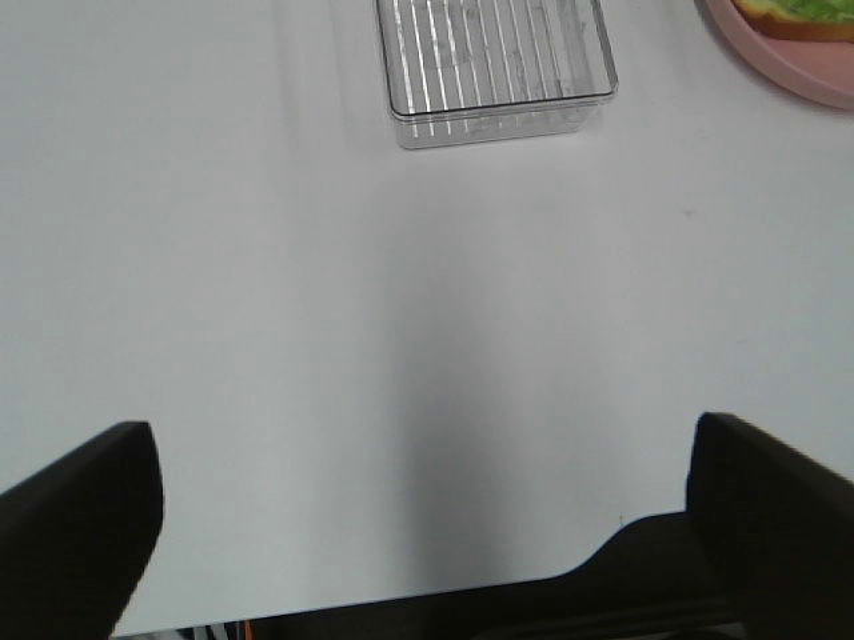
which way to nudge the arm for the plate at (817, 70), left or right right
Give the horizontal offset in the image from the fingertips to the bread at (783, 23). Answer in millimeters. right: 232 millimeters
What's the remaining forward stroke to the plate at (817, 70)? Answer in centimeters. around 34.4 centimeters
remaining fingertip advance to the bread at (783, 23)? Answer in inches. around 13.6 inches
